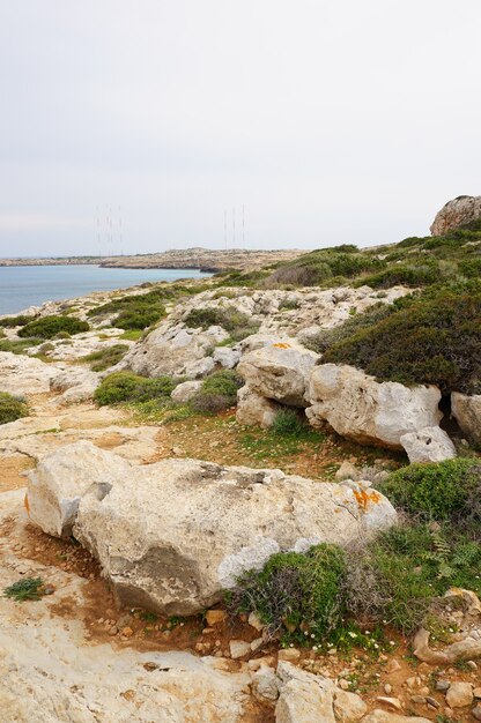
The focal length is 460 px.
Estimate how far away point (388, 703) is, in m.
3.475
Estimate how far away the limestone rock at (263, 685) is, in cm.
367.2
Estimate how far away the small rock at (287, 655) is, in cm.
393.6
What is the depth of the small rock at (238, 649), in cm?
414.1
